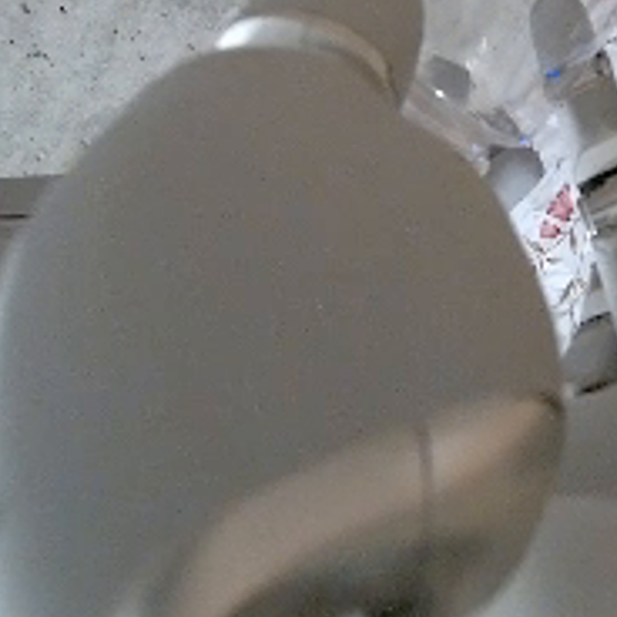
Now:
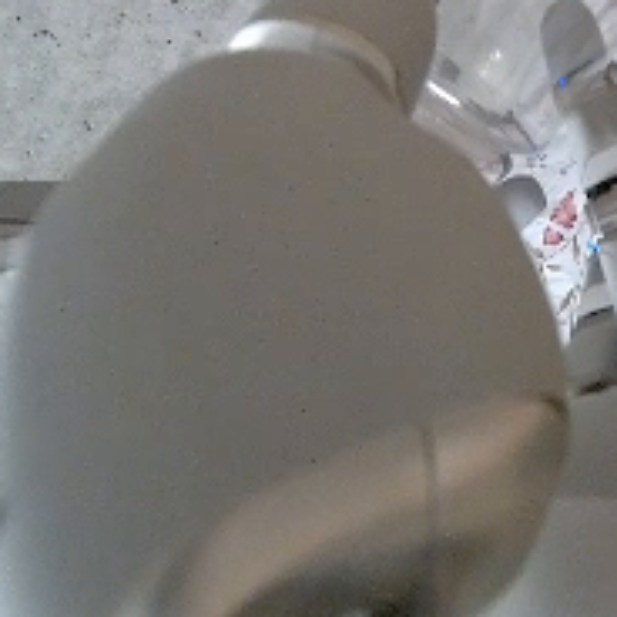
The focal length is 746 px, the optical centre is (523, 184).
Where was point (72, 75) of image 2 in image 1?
[66, 94]
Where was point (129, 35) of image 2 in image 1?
[121, 52]
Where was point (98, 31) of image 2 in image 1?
[91, 50]
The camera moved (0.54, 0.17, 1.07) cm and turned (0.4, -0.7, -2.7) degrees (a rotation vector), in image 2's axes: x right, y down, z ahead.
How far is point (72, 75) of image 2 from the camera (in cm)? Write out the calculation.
In image 1: (66, 94)
Lens distortion: small, but non-square pixels can throw off triangulation
Depth by eye ≈ 71.1 cm
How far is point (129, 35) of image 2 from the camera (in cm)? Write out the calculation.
In image 1: (121, 52)
Lens distortion: small, but non-square pixels can throw off triangulation
Depth by eye ≈ 71.4 cm
